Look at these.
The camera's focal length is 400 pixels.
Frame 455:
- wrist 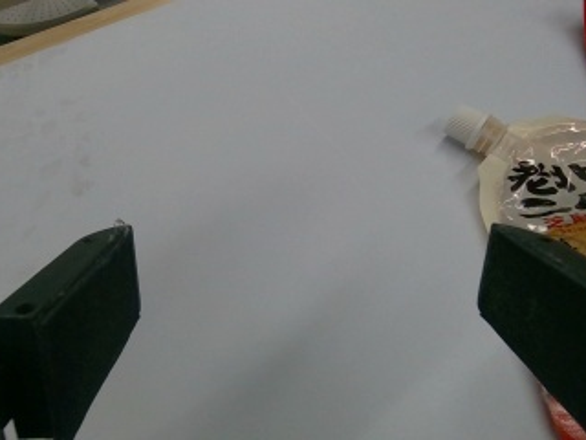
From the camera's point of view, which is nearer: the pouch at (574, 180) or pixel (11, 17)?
The pouch at (574, 180)
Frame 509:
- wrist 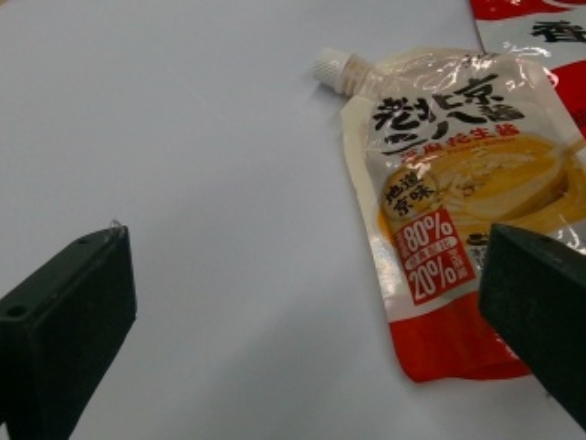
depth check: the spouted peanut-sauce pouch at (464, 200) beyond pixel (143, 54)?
Nope
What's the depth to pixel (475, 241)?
~13.6 cm
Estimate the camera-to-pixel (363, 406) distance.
~13.3 cm
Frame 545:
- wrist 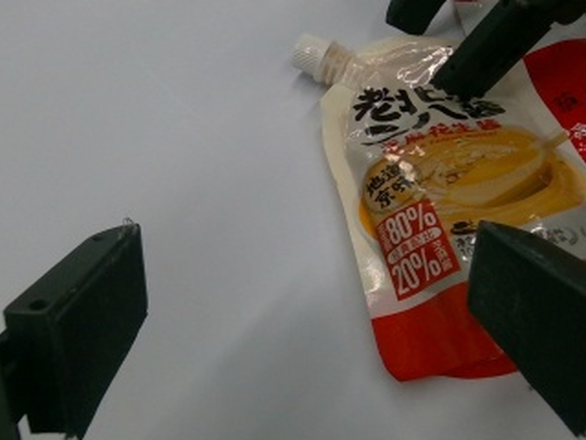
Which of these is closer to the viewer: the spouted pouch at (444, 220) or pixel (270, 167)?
The spouted pouch at (444, 220)
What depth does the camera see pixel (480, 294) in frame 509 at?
~9.5 cm
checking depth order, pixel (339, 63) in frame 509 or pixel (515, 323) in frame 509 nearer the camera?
Pixel (515, 323) in frame 509
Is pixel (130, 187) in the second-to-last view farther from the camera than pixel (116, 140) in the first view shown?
Nope
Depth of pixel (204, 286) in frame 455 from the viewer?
~17.8 cm
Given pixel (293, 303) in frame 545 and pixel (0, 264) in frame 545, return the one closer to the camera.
Pixel (293, 303) in frame 545
